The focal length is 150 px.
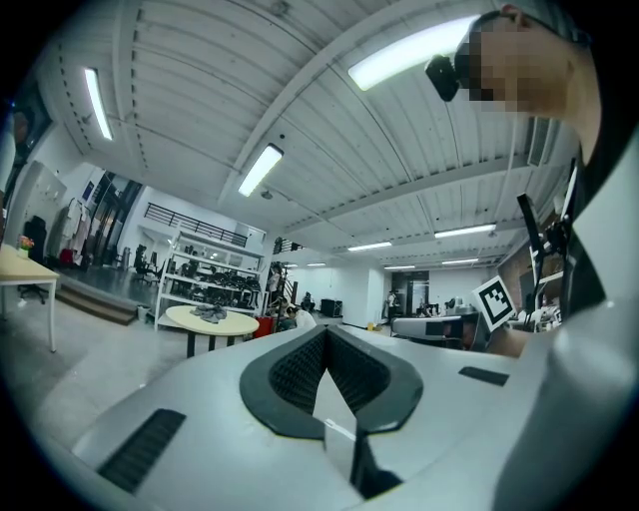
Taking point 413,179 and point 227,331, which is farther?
point 413,179

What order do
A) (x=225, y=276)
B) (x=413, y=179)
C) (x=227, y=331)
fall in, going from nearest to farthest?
(x=227, y=331), (x=413, y=179), (x=225, y=276)

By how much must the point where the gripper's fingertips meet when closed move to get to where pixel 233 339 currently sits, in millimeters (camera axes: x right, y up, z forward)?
(-909, -843, 1182)

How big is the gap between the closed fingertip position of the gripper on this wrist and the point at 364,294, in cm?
570.3

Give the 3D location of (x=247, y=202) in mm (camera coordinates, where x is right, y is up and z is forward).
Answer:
(-1647, 1135, 3074)

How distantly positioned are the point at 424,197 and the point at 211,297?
165.92 inches

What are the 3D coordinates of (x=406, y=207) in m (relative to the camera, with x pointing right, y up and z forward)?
(1.578, 0.843, 2.489)

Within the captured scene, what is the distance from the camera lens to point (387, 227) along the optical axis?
3325 millimetres

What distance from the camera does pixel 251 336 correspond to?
8.468 feet

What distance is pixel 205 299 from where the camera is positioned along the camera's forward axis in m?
2.35

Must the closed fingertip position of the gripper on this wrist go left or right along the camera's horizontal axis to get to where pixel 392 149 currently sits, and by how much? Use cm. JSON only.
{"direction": "right", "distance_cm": 84.9}

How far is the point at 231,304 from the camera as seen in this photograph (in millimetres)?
2671

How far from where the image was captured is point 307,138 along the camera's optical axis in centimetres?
153.0

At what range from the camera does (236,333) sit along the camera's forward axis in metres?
1.10

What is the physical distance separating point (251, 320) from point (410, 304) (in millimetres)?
6274

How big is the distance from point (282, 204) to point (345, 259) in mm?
3834

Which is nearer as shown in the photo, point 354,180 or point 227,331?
point 227,331

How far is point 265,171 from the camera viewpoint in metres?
1.66

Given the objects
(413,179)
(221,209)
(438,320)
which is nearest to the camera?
(438,320)

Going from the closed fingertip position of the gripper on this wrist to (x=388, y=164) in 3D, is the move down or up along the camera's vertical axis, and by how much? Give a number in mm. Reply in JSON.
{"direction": "up", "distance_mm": 1220}

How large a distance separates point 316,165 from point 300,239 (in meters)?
2.80

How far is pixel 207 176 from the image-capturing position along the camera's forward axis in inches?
87.48

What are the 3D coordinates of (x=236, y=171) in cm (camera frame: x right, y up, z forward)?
(-121.6, 117.5, 184.0)

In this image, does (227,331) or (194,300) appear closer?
(227,331)

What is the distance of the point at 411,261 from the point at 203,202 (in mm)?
6654

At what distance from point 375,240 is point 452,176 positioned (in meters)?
2.76

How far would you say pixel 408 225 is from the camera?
3067 millimetres
